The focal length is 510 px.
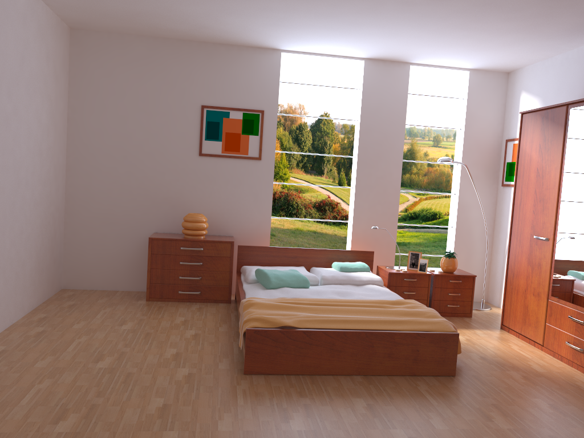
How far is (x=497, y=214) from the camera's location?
571 centimetres

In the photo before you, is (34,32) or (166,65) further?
(166,65)

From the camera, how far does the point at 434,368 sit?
338cm

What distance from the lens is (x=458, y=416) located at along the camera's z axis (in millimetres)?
2803

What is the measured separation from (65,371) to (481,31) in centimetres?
405

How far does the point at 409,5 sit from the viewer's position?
3748mm

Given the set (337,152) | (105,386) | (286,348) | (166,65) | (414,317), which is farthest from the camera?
(337,152)

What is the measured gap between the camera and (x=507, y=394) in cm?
315

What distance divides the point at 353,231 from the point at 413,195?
7.74ft

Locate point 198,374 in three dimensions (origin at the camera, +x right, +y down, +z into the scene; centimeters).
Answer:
(-58, 97, 316)

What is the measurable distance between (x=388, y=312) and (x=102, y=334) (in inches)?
84.1

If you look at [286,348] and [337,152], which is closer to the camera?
[286,348]

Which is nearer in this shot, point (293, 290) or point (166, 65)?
point (293, 290)

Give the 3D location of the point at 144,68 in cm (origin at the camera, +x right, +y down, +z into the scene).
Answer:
(-149, -151, 508)

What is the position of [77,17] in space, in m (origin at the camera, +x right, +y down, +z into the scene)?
(-1.95, -1.83, 4.59)

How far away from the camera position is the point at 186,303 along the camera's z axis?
490cm

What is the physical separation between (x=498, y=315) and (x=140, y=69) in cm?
443

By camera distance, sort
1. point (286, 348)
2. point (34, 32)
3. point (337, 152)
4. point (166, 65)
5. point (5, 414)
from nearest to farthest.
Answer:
1. point (5, 414)
2. point (286, 348)
3. point (34, 32)
4. point (166, 65)
5. point (337, 152)

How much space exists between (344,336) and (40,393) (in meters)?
1.80

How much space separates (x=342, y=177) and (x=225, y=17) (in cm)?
367

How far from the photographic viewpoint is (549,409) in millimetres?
2970

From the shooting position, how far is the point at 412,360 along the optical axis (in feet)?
11.0

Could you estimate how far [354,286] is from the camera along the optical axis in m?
4.67
